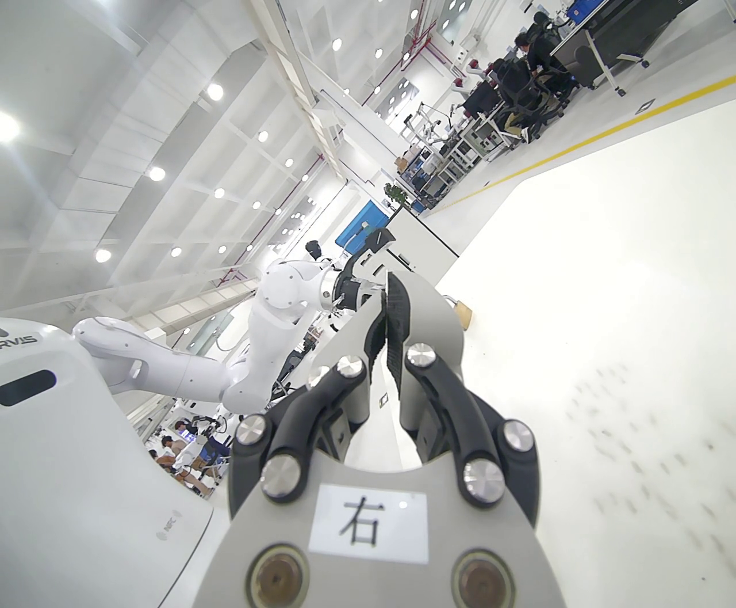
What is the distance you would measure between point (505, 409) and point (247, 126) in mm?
5355

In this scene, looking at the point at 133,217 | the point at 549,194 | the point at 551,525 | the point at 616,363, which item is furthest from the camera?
the point at 133,217

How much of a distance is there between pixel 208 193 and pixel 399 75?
488.7cm

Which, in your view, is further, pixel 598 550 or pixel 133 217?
pixel 133 217

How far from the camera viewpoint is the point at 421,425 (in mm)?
86

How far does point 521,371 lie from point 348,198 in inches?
254.84

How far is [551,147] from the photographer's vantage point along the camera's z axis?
9.810ft

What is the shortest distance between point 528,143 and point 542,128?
1.009ft

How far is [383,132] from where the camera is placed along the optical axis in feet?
16.225

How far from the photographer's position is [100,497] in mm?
269

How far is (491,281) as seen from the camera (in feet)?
1.567

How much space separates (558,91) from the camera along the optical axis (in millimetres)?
3752

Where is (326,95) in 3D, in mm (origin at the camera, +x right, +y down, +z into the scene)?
(-715, -3418, 4774)

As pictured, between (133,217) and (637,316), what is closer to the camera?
(637,316)

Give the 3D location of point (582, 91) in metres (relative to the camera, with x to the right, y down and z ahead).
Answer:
(2.887, -2.627, 3.419)

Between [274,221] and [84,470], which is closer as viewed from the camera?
[84,470]

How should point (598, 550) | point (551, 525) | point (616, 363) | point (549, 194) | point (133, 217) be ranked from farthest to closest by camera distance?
point (133, 217), point (549, 194), point (616, 363), point (551, 525), point (598, 550)

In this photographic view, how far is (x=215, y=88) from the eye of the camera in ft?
11.166

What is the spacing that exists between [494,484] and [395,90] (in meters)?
7.559

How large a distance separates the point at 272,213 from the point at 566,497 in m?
7.022

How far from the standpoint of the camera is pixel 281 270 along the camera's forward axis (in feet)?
1.533

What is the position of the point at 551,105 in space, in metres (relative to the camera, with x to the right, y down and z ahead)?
(2.710, -2.678, 3.828)

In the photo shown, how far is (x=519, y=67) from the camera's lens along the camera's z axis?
3.708 meters
